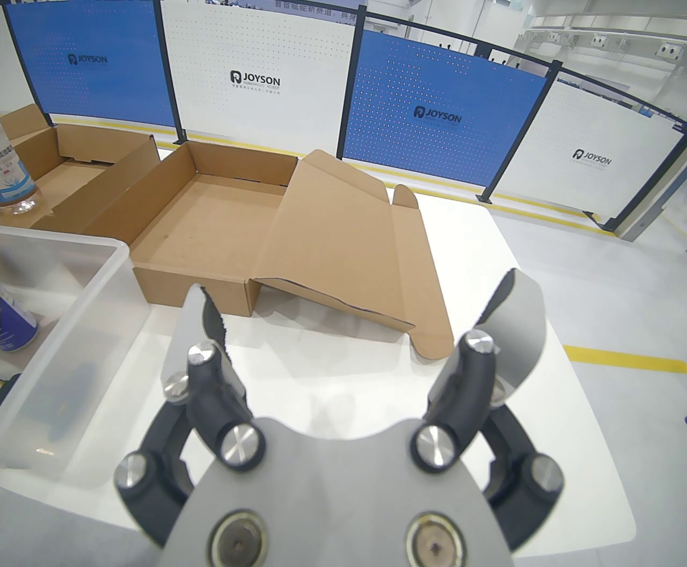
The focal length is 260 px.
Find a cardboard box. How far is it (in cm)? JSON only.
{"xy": [216, 217], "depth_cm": 42.8}
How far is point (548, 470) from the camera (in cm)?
5.7
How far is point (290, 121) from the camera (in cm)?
219.7
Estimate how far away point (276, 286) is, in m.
0.281
